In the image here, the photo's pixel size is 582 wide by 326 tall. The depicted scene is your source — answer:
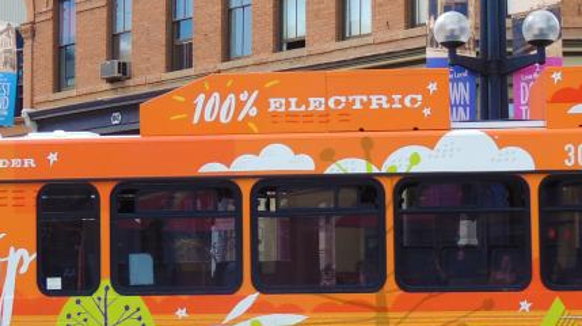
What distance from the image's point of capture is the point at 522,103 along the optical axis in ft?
60.7

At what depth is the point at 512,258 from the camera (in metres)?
11.9

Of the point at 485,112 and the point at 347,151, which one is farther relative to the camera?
the point at 485,112

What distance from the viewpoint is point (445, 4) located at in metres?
17.5

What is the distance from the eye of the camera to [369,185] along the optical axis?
1200 centimetres

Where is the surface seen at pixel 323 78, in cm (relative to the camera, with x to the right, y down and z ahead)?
(31, -81, 1222)

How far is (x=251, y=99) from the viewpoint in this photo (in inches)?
486

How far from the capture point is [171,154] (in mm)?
12215

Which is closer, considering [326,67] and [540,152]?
[540,152]

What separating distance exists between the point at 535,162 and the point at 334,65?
37.1 feet

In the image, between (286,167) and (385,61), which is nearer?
(286,167)

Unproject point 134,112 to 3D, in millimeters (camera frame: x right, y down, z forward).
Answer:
(-3253, -1061, 26845)

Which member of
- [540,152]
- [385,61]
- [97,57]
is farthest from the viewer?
[97,57]

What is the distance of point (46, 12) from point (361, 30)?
9536 millimetres

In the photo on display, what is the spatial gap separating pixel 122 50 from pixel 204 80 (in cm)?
1557

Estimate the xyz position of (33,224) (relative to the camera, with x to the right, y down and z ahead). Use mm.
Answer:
(-2479, 594, 12391)

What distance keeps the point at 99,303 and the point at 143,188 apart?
1.17 meters

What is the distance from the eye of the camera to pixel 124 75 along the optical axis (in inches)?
1066

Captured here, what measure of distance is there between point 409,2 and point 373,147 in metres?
10.3

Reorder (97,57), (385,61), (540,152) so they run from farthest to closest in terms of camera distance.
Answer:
(97,57) → (385,61) → (540,152)

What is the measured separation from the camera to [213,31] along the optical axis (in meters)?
25.4

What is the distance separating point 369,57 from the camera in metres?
22.2

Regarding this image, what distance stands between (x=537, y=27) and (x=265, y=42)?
10.7m
